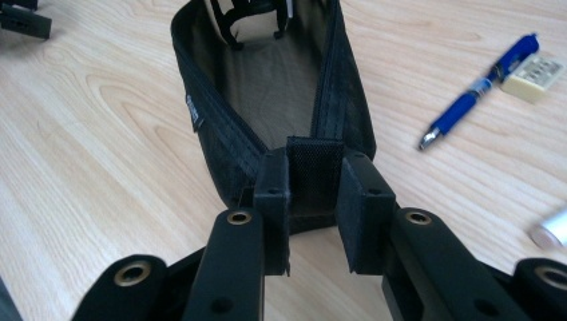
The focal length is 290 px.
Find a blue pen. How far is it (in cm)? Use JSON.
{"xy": [526, 46], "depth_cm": 21.2}
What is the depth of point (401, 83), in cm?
21.9
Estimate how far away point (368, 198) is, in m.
0.074
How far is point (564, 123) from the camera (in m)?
0.181
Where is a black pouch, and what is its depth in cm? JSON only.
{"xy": [276, 98], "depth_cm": 22.8}
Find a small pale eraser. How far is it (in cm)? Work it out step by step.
Position in the image: (538, 71)
Endpoints: (521, 64), (546, 90)
Size in the image = √((546 − 521)² + (90 − 64)²) = 36 px
Actual size ≈ 2.4 cm
Depth = focal length × actual size / size in the image = 290 × 2.4 / 36 = 19.3 cm
